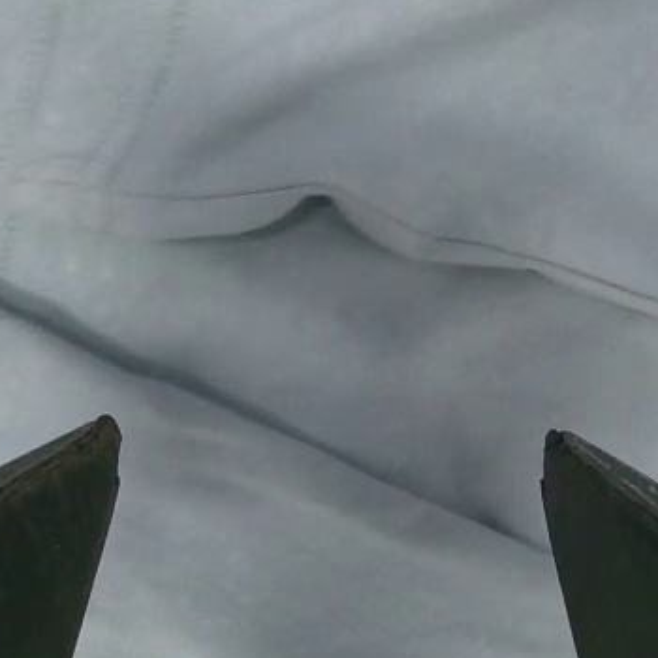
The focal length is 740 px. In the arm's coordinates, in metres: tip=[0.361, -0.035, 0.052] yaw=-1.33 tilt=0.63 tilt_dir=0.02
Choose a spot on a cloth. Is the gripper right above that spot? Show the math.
Cloth: pixel (350, 196)
Where the gripper would land: (310, 382)
Gap right in the picture ≈ 0.010 m
Gap up in the picture ≈ 0.047 m
Picture right, in the arm's axes = (cos(yaw), sin(yaw)) = (cos(-1.33), sin(-1.33)) = (0.238, -0.971)
Picture up, in the arm's axes = (-sin(yaw), cos(yaw)) = (0.971, 0.238)
Move = gap right × picture right + gap up × picture up = 0.010 × (0.238, -0.971) + 0.047 × (0.971, 0.238) = (0.048, 0.001) m
Goal = tip + move = (0.361, -0.035) + (0.048, 0.001) = (0.409, -0.034) m
Length of the move = √(0.048² + 0.001²) = 0.048 m
Lined up (within 0.02 m)? 0.048 ≥ 0.02, so no
